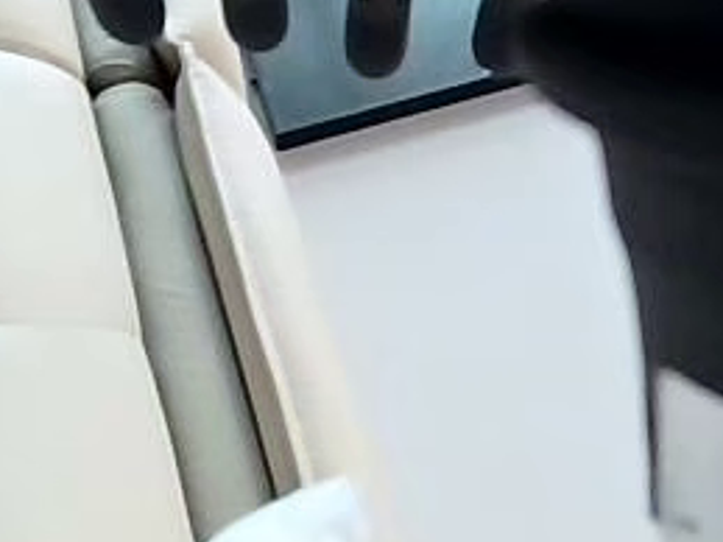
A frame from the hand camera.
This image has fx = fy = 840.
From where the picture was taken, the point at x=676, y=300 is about 6.5 cm away.
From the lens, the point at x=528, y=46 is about 6.2 cm away.
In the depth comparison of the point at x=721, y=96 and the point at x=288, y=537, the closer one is the point at x=721, y=96.
